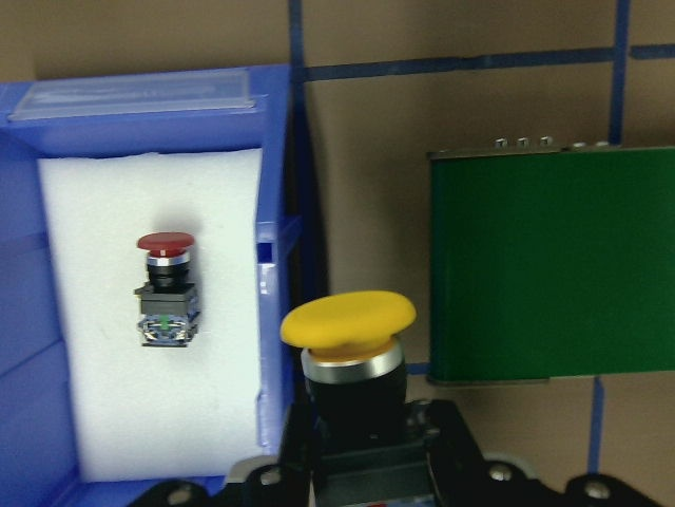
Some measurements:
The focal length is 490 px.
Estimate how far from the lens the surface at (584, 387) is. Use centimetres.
The camera is 41.2 cm from the surface at (584, 387).
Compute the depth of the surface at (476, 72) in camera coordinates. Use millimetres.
About 365 mm from the camera.
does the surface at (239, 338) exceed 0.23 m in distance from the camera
yes
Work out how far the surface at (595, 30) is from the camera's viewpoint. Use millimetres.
Close to 358 mm.
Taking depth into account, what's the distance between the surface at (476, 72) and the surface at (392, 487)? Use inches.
It comes to 12.7 in.
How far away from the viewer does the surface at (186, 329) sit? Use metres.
Around 0.344 m.
